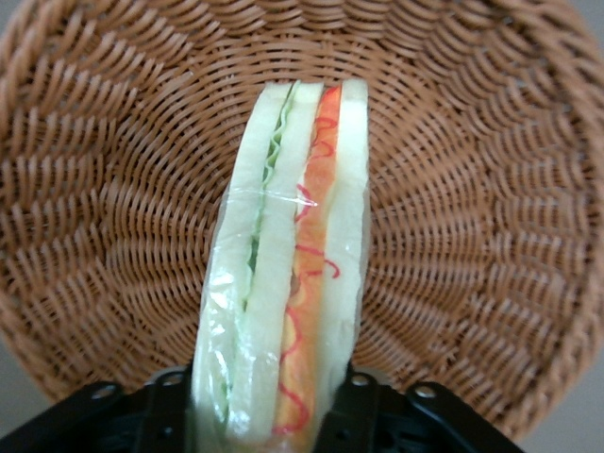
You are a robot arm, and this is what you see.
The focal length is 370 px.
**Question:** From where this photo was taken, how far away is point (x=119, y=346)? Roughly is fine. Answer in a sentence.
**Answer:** The depth of point (x=119, y=346) is 21 centimetres.

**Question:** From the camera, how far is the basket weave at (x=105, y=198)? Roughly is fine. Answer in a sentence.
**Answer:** The depth of the basket weave at (x=105, y=198) is 20 centimetres.

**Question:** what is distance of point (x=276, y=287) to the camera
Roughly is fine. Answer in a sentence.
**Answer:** Point (x=276, y=287) has a depth from the camera of 12 centimetres.

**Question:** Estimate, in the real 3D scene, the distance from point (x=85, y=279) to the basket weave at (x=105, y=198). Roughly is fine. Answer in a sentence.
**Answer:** The 3D distance between point (x=85, y=279) and the basket weave at (x=105, y=198) comes to 5 centimetres.

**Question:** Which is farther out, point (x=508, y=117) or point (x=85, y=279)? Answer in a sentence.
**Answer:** Comparing point (x=85, y=279) and point (x=508, y=117), the more distant object is point (x=85, y=279).

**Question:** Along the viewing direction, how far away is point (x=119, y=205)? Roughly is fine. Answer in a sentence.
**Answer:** The distance from the camera to point (x=119, y=205) comes out to 20 centimetres.

